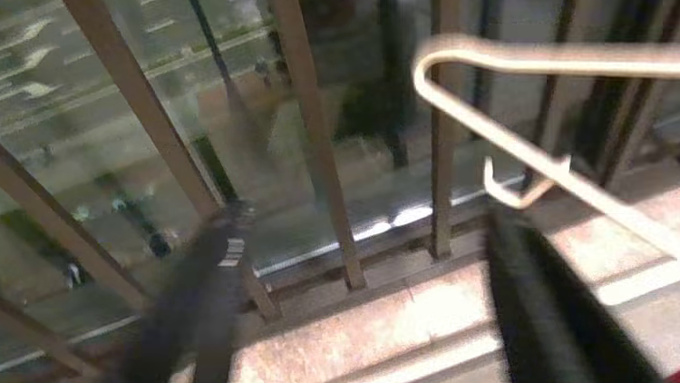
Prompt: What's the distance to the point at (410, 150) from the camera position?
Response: 70.8 centimeters

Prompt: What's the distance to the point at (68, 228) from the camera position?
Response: 58.9 centimeters

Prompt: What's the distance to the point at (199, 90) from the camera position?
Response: 54.2 centimeters

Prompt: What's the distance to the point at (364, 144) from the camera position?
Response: 67.1 centimeters

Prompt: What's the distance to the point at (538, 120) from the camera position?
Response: 70.0 centimeters

